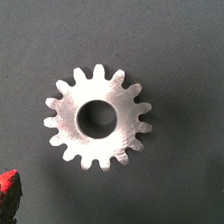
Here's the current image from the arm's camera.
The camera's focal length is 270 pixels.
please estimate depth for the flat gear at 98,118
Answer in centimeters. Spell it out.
Thirteen centimetres
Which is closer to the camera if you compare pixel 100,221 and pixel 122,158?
Pixel 122,158
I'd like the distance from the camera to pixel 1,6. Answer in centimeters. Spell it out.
Twelve centimetres
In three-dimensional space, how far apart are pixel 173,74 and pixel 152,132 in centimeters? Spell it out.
Three centimetres
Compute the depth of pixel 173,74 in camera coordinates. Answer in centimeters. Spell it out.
Twelve centimetres
